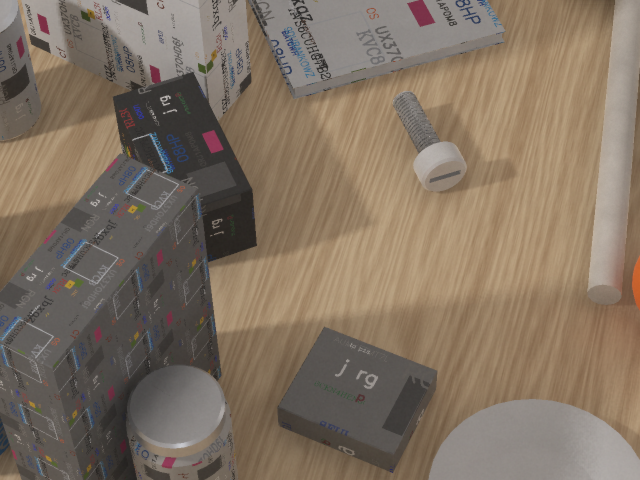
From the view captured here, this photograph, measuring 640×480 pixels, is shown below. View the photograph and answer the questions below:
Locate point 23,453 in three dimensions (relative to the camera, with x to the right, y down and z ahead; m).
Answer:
(-0.191, 0.138, 1.037)

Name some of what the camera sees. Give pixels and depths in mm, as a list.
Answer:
- bolt [433, 154]: 1235 mm

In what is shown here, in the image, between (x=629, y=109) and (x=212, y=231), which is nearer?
(x=212, y=231)

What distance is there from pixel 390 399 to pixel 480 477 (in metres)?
0.081

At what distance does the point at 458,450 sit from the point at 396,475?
0.151 feet

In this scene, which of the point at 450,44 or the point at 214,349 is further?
the point at 450,44

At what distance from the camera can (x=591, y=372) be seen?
1.156 metres

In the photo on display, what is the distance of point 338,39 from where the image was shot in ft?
4.411

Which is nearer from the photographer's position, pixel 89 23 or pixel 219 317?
pixel 219 317

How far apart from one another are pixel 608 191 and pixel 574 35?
0.192 m

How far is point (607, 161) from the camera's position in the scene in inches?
49.04

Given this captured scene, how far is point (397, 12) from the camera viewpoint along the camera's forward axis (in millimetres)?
1363

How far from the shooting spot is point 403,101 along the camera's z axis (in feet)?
4.212

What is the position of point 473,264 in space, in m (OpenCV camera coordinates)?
(0.116, 0.019, 1.217)

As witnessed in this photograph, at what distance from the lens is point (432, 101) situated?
131.8 centimetres

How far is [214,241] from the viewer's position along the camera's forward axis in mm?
1205

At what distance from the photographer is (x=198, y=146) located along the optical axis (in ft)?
3.940

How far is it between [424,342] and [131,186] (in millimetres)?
286
